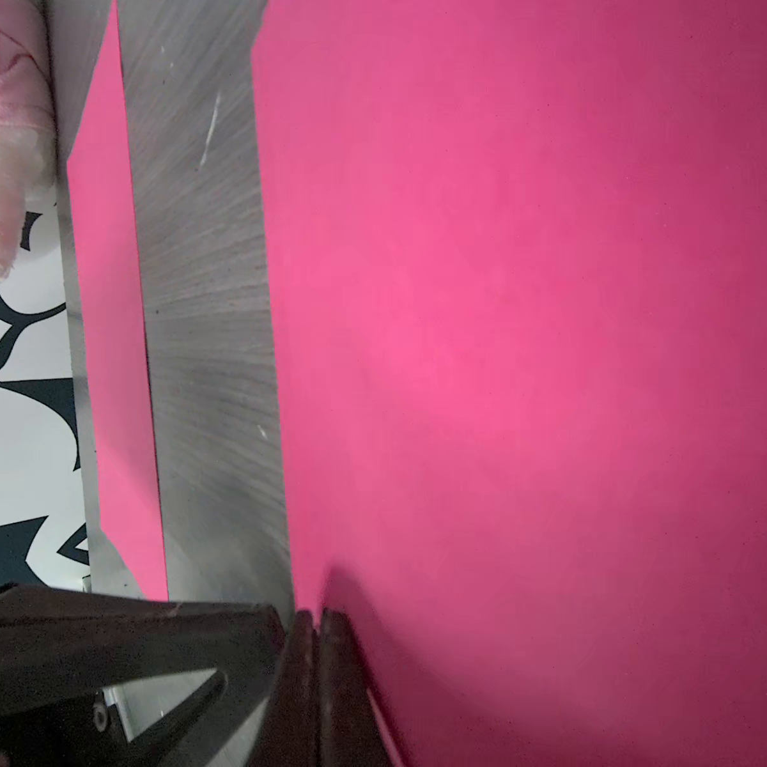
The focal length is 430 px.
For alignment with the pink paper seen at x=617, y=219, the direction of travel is right.
